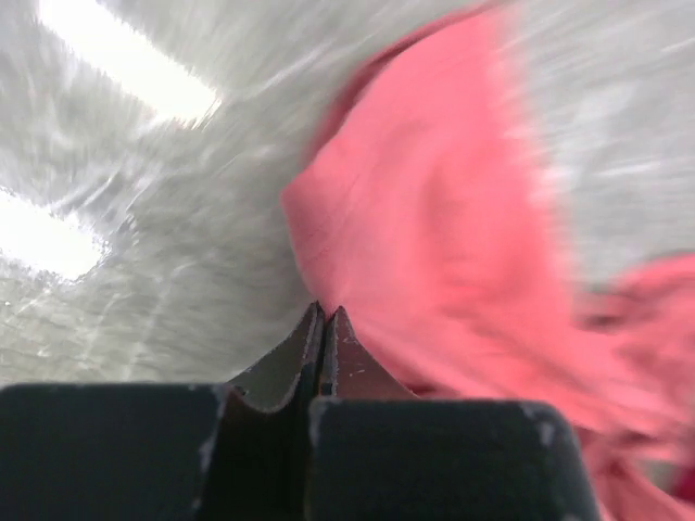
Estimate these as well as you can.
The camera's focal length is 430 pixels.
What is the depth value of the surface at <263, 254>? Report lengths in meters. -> ~0.246 meters
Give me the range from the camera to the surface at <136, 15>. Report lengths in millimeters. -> ~193 millimeters
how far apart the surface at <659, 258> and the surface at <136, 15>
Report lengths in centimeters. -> ~44.7 centimeters
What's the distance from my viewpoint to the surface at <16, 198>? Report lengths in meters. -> ~0.194 meters
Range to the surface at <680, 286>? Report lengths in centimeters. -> ~39.0 centimeters
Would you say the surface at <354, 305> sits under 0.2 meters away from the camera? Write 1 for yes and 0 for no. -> 0
